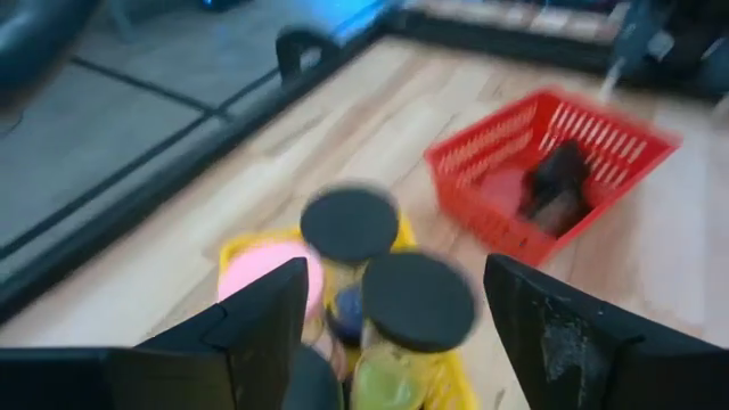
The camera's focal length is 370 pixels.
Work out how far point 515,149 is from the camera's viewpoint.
It's 33.9 cm away.
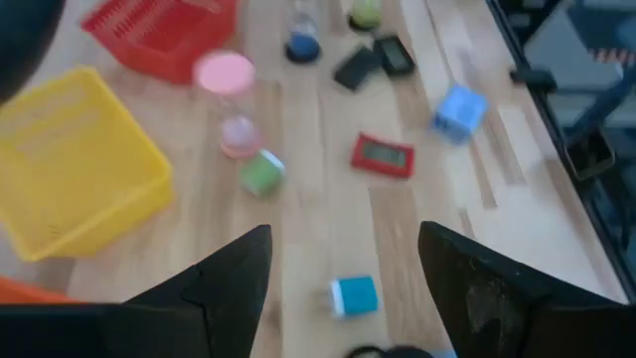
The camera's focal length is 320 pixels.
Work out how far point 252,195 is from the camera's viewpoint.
It's 31.3 cm away.
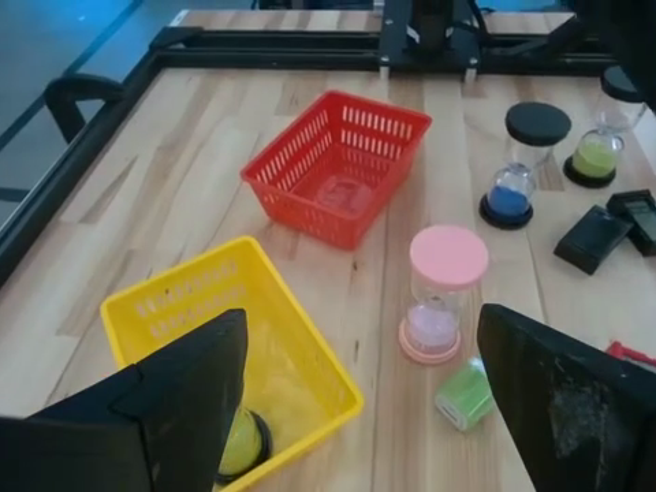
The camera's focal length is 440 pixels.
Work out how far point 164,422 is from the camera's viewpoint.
It's 6.2 cm away.
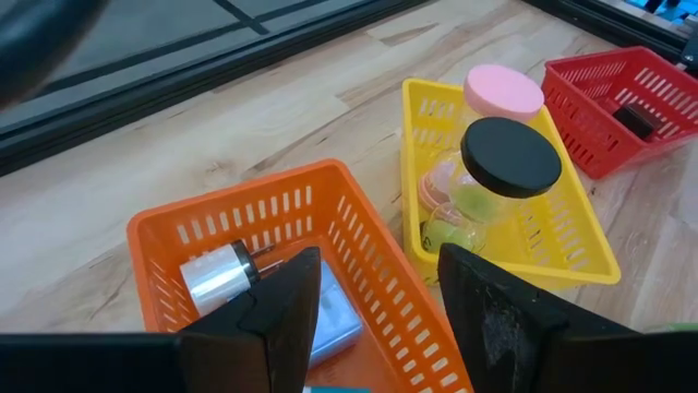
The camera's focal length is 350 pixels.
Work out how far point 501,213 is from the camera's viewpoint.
It's 17.4 cm away.
